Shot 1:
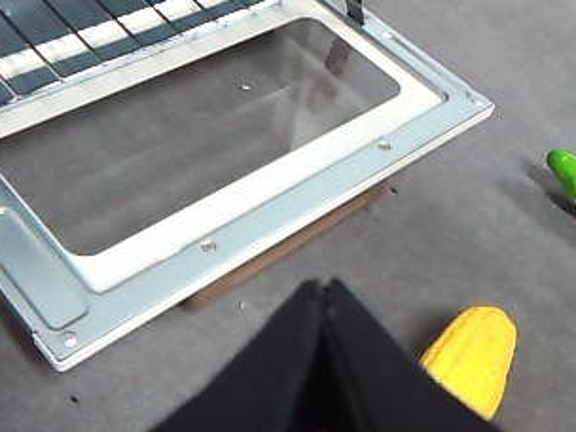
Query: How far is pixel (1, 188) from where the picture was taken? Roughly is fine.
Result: It's roughly 41cm from the lens.
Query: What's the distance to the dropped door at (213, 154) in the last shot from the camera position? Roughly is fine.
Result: 50cm.
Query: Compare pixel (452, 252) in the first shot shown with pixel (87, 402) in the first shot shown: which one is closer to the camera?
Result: I'd say pixel (87, 402) in the first shot shown.
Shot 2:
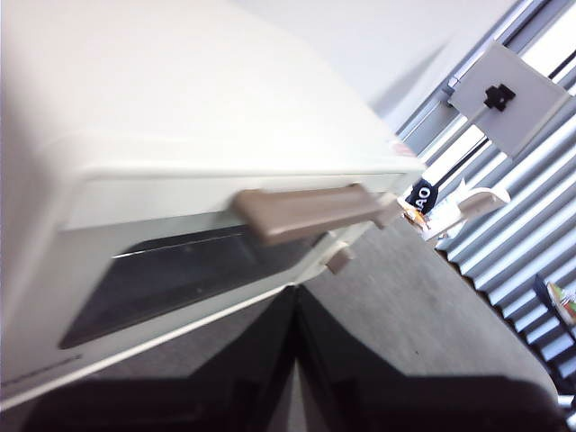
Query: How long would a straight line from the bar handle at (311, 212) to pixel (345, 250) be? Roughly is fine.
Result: Roughly 23cm.
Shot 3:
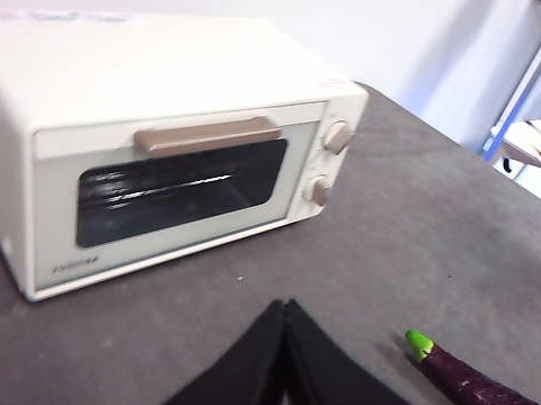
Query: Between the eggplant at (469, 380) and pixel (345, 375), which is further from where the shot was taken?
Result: I think the eggplant at (469, 380).
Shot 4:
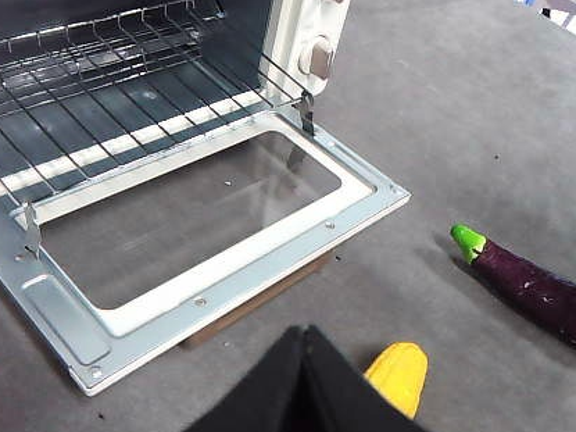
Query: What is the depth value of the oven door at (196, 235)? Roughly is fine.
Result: It's roughly 50cm from the lens.
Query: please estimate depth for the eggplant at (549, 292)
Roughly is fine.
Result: Maybe 49cm.
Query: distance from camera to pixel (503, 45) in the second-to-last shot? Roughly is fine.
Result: Its depth is about 156cm.
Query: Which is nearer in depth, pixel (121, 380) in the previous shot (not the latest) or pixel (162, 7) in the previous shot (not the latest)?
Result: Looks like pixel (121, 380) in the previous shot (not the latest).
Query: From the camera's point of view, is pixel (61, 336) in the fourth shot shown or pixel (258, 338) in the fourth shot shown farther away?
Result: Pixel (258, 338) in the fourth shot shown is further away.
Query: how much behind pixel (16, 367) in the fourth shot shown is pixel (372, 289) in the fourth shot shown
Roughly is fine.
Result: It's 10cm farther away.
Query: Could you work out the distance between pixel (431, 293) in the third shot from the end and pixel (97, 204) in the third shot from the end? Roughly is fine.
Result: They're about 68cm apart.
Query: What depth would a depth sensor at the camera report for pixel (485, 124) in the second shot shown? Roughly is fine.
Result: Close to 118cm.
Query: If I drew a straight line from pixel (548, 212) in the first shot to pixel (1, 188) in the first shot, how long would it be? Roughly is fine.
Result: Roughly 31cm in a straight line.
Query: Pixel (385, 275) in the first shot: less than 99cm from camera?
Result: yes
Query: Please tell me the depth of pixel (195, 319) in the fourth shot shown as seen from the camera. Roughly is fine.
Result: About 38cm from the camera.
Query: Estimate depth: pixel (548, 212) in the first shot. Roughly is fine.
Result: Maybe 52cm.
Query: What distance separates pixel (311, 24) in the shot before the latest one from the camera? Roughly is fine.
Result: Roughly 99cm.
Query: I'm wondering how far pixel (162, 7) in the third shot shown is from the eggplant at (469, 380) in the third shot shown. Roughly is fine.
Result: Around 66cm, point to point.
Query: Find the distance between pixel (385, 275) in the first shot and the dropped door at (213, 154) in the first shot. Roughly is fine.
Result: roughly 12cm
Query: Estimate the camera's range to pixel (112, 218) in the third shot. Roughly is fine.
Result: Around 46cm.
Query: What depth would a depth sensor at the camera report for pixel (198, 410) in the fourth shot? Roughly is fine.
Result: The depth is 39cm.
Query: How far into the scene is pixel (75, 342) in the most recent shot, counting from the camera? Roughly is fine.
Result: Approximately 36cm.
